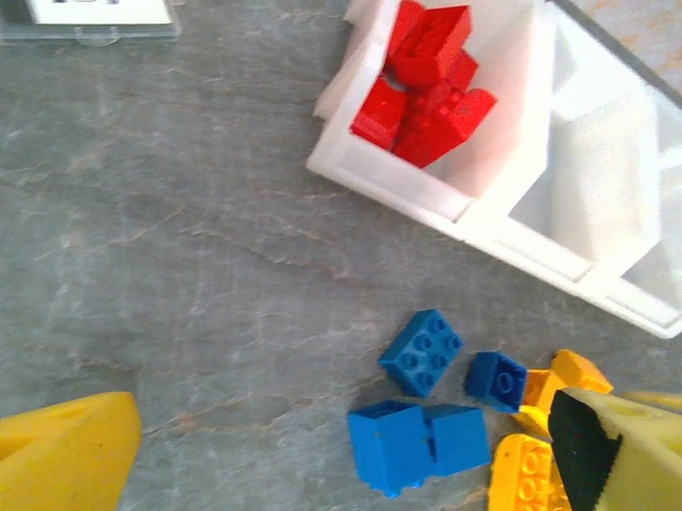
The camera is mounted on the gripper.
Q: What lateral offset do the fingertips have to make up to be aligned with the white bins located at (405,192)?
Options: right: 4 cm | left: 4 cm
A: right: 4 cm
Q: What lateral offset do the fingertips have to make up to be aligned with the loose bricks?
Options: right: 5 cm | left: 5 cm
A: right: 5 cm
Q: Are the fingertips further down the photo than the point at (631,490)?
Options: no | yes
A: no
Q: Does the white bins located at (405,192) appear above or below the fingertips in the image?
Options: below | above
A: above
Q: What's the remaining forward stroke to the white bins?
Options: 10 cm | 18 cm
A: 18 cm
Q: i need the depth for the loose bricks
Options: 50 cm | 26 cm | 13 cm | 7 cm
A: 26 cm
